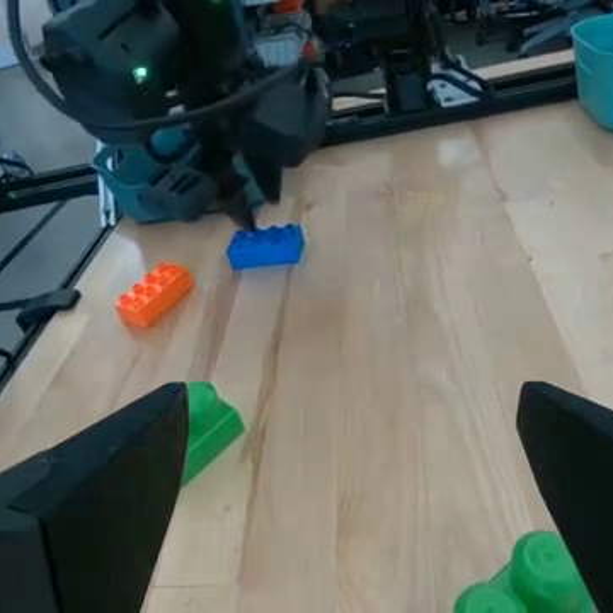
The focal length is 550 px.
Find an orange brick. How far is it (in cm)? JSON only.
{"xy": [152, 297], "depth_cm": 44.8}
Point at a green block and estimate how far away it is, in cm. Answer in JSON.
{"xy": [217, 426], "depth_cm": 31.8}
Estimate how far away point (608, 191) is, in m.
0.447
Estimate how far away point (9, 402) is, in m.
0.411
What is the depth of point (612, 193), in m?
0.444
